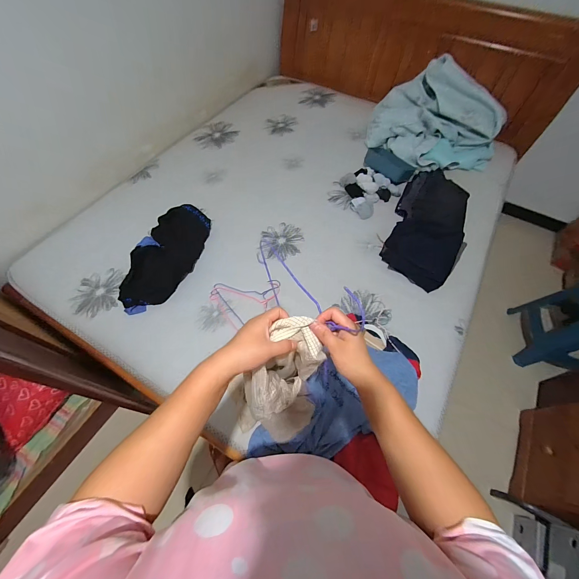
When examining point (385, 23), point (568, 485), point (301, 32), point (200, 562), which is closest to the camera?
point (200, 562)

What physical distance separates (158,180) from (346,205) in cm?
97.5

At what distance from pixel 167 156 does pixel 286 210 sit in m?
0.781

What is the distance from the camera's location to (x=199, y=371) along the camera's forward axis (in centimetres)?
36.4

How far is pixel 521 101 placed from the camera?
1500mm

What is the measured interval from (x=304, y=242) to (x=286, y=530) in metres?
1.084

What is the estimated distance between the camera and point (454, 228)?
3.971 feet

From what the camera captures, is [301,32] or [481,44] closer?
[481,44]

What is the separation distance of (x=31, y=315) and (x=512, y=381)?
218.8 centimetres

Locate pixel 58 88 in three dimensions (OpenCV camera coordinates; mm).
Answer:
(-984, -859, 1161)

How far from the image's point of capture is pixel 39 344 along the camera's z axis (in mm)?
782

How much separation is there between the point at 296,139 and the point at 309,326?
1.530 metres

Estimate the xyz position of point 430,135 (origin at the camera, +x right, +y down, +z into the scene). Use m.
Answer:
(0.785, -0.859, 1.518)

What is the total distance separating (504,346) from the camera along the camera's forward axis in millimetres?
1525

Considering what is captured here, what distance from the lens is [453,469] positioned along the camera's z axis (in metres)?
0.356

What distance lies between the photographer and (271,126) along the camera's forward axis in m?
1.681

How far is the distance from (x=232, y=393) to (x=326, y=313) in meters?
0.593

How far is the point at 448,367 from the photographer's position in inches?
40.61

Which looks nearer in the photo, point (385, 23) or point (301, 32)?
point (385, 23)

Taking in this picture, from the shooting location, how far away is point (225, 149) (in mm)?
1570

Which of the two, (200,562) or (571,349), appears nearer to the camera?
(200,562)

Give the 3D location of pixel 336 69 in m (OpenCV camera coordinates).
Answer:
(0.304, -1.437, 1.780)

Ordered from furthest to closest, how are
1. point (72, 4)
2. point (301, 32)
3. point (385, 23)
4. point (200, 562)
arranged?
point (301, 32)
point (385, 23)
point (72, 4)
point (200, 562)
